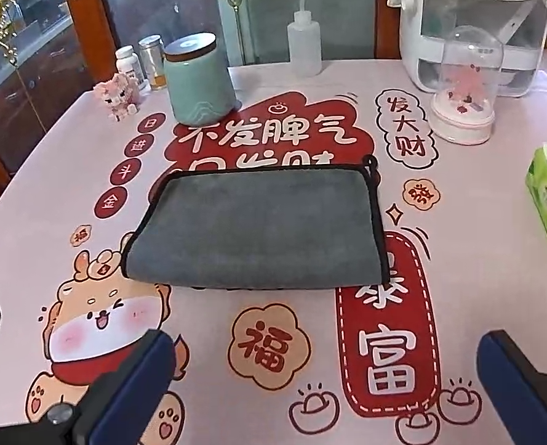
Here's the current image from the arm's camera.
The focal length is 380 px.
(1) Distance from camera to the point at (347,378): does it exceed 0.43 m? Yes or no?
Solution: No.
(2) Which is nearer in depth, the point at (118,317) or the point at (359,381)?
Solution: point at (359,381)
(3) What is the distance between the camera and the point at (472,399) in meters?
Solution: 0.281
(4) Say the depth of the point at (175,116). Use meters.
Solution: 0.636
